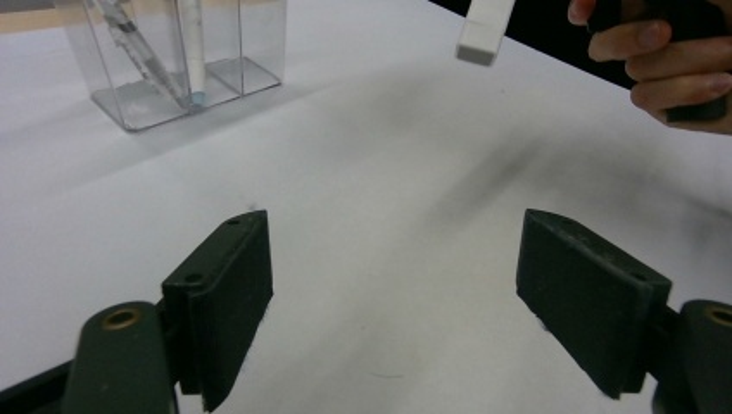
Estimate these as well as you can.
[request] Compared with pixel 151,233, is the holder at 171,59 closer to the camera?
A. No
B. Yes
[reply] A
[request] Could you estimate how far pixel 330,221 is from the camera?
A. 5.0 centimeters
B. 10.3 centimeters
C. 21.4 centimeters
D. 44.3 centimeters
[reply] C
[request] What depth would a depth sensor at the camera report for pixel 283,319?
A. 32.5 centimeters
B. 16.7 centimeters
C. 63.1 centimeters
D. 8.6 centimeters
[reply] B
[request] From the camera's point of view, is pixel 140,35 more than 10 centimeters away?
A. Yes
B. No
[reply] A
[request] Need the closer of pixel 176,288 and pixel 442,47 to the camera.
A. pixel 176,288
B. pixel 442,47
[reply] A
